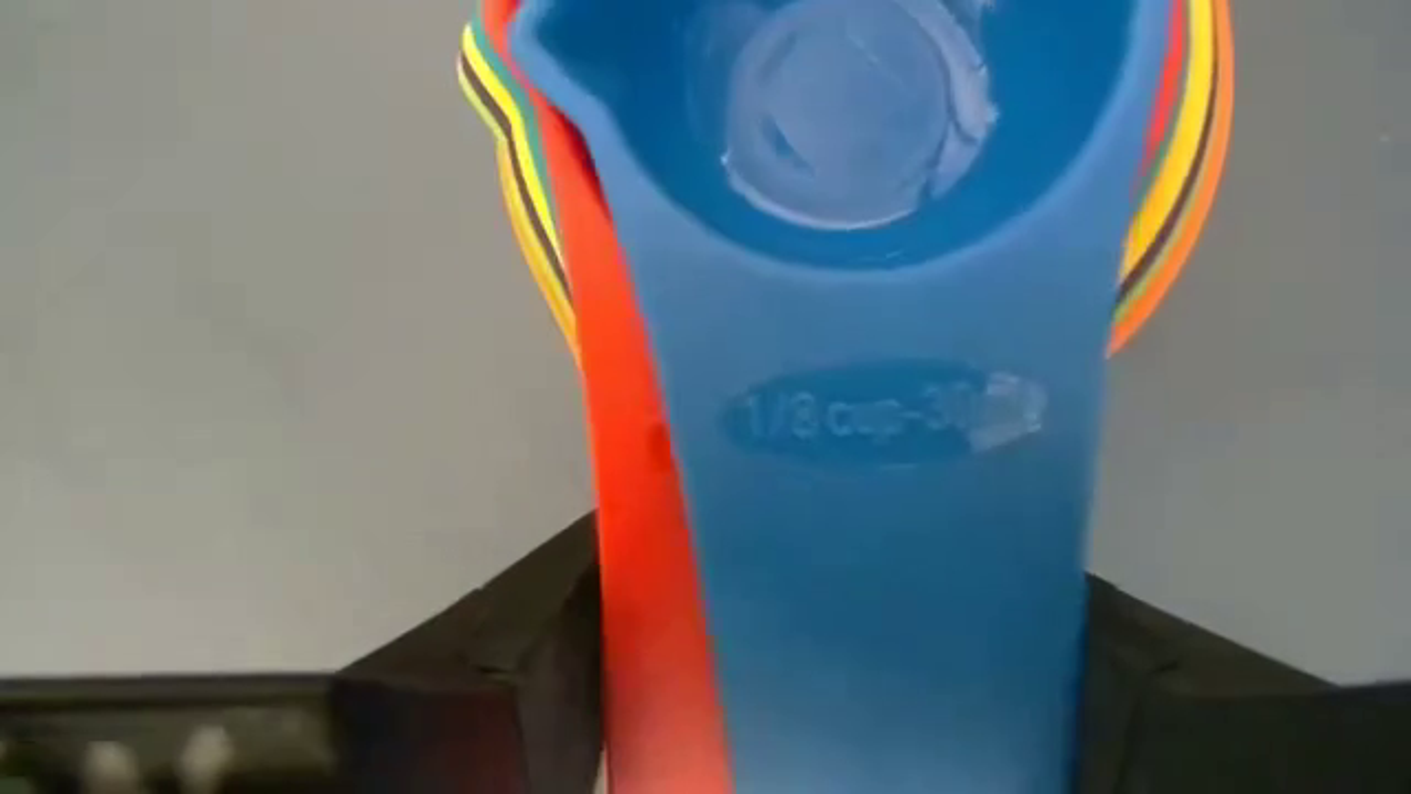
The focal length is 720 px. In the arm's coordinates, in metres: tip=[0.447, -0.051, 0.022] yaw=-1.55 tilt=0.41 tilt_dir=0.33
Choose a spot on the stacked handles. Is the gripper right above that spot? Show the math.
Stacked handles: at (882, 552)
Spot straight below the gripper: (777, 528)
Error right in the image ≈ 0.013 m
Error up in the image ≈ 0.002 m
Image right, in the arm's axes = (cos(yaw), sin(yaw)) = (cos(-1.55), sin(-1.55)) = (0.021, -1.000)
Image up, in the arm's axes = (-sin(yaw), cos(yaw)) = (1.000, 0.021)
Move = error right · image right + error up · image up = 0.013 · (0.021, -1.000) + 0.002 · (1.000, 0.021) = (0.002, -0.013) m
Goal = tip + move = (0.447, -0.051) + (0.002, -0.013) = (0.449, -0.064) m
Length of the move = √(0.002² + (-0.013)²) = 0.013 m
Lined up (within 0.02 m)? 0.013 < 0.02, so yes
